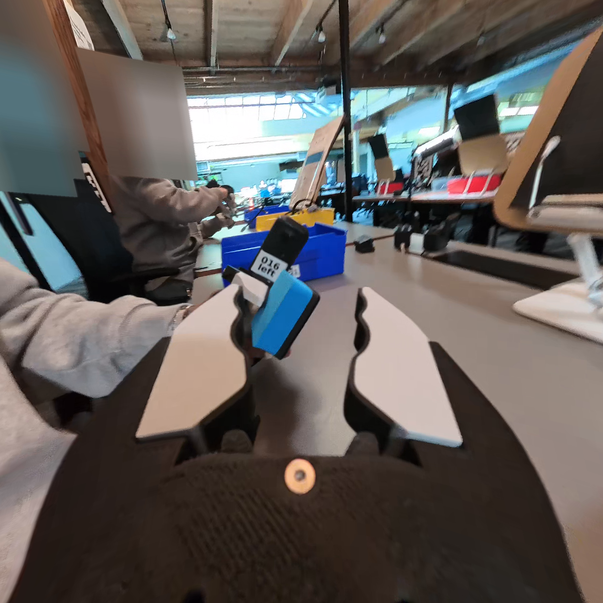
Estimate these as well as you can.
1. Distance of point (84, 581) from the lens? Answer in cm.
approximately 4 centimeters
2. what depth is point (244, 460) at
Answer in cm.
approximately 5 centimeters
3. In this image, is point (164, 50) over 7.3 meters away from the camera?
no
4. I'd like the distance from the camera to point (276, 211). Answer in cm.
approximately 148 centimeters
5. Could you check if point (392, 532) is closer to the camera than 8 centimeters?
yes
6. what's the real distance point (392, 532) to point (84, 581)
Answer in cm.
approximately 5 centimeters
